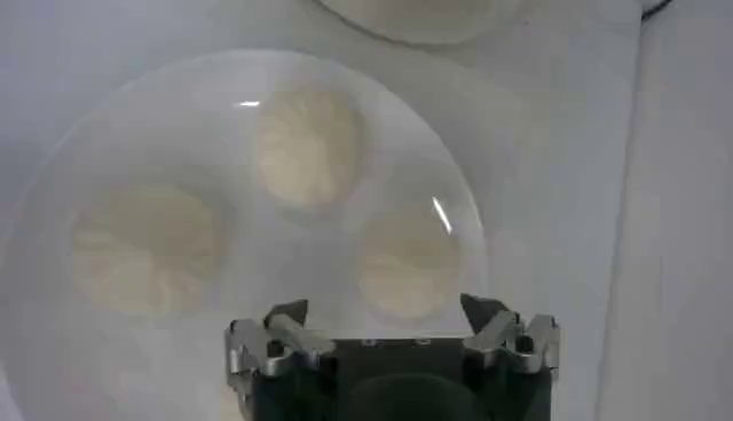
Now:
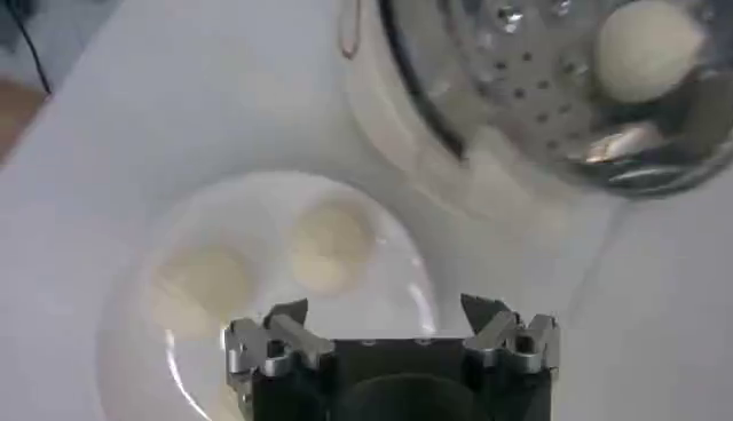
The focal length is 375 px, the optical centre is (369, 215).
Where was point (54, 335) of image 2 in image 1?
out of view
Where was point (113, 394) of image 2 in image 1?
out of view
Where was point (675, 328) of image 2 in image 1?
out of view
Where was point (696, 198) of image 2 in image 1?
out of view
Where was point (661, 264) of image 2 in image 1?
out of view
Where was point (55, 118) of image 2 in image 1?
out of view
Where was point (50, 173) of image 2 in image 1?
out of view
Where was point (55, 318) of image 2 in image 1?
out of view
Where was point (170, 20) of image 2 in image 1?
out of view
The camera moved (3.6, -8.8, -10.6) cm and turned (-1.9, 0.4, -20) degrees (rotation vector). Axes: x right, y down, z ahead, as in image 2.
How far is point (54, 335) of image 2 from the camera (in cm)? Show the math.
Same point in image 1: out of view, so can't triangulate
Depth ≈ 31.5 cm
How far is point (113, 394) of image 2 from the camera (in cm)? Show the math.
Same point in image 1: out of view, so can't triangulate
Depth ≈ 33.1 cm
